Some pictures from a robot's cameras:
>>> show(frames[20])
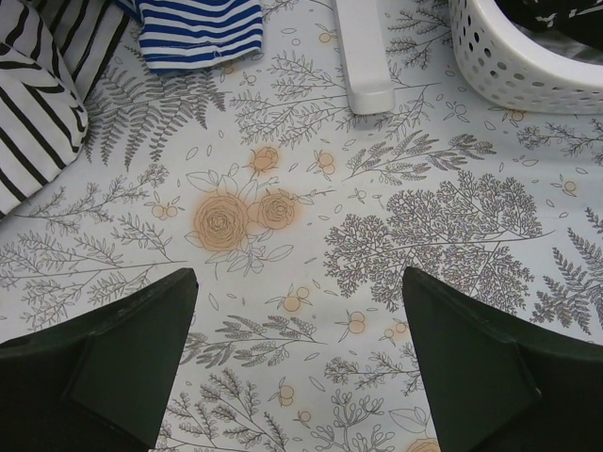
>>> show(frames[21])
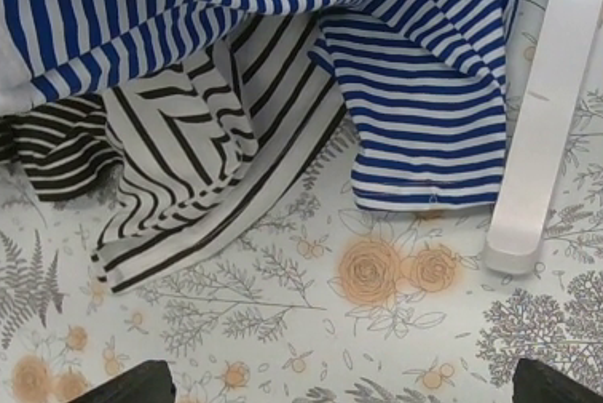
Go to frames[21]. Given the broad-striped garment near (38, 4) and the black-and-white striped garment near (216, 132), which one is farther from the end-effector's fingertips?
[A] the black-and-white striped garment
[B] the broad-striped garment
[A]
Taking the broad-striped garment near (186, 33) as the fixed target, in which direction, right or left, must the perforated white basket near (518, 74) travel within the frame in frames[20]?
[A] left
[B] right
[A]
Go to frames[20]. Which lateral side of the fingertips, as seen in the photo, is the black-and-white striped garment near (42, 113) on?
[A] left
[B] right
[A]
